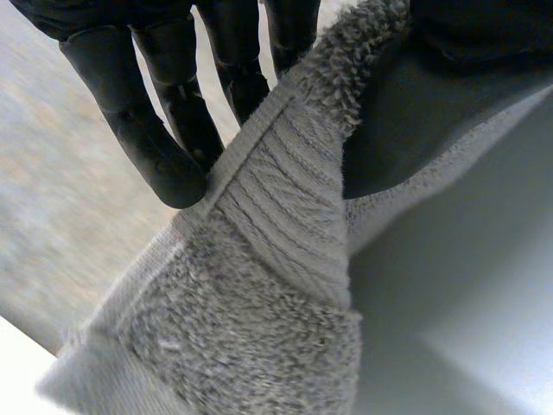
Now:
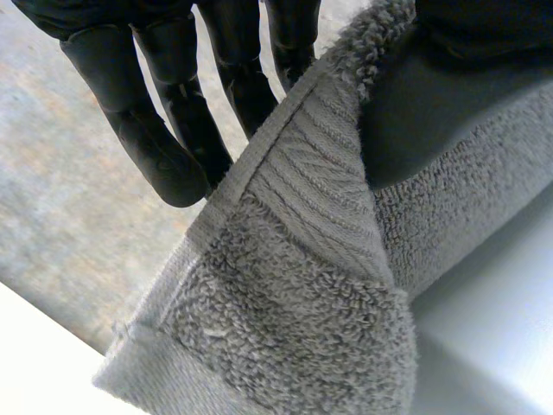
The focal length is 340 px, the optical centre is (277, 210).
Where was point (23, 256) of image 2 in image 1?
[4, 271]
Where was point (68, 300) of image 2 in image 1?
[50, 318]
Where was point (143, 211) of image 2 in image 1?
[133, 226]
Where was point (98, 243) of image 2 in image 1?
[83, 258]
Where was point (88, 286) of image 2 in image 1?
[72, 303]
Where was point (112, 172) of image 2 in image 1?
[101, 185]
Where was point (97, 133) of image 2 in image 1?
[87, 145]
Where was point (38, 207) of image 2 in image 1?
[22, 220]
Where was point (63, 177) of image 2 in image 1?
[49, 189]
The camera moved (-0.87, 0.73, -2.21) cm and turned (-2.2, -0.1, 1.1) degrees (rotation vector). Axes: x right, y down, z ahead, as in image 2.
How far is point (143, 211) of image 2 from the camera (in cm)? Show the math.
Same point in image 1: (133, 226)
Lens distortion: small
Without the rotation = (133, 226) rotated by (2.2, 0.1, -1.1) degrees = (134, 216)
Disparity in x = 134 - 143 = -9 px, too small to triangulate
Depth ~ 59.5 cm
